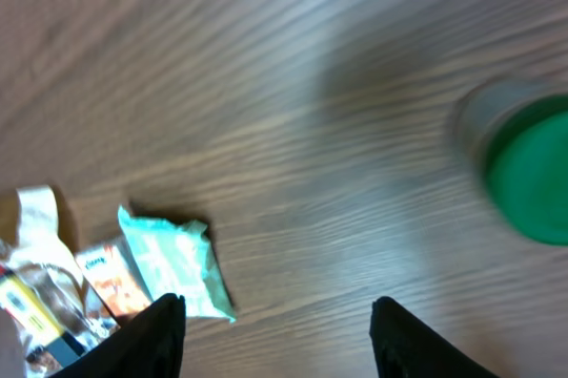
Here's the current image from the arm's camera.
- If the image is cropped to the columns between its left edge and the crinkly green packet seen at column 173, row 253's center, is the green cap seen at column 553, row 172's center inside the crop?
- No.
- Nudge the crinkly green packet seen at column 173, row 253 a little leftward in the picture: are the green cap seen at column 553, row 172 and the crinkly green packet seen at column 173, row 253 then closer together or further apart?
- Further apart.
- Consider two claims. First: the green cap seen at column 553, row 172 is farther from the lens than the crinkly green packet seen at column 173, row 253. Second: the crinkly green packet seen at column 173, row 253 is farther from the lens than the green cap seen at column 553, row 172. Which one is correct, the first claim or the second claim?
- The second claim.
